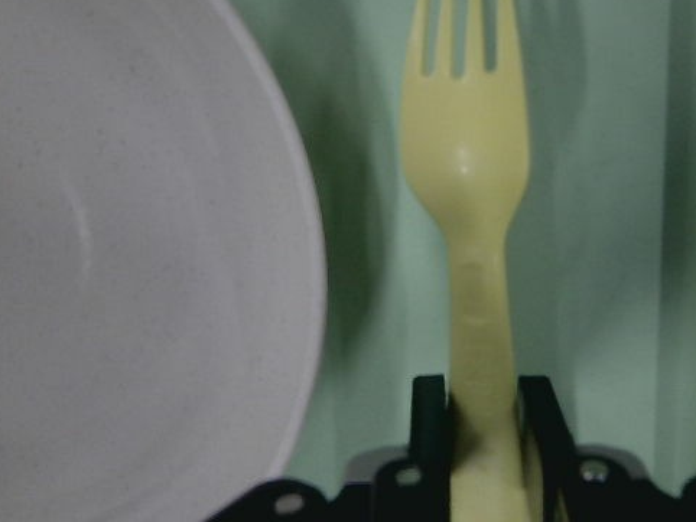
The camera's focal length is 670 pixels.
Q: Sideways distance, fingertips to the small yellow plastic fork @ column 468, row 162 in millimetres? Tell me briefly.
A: Around 4 mm left.
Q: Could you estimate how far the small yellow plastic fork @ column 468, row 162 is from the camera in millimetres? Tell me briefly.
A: Around 152 mm.
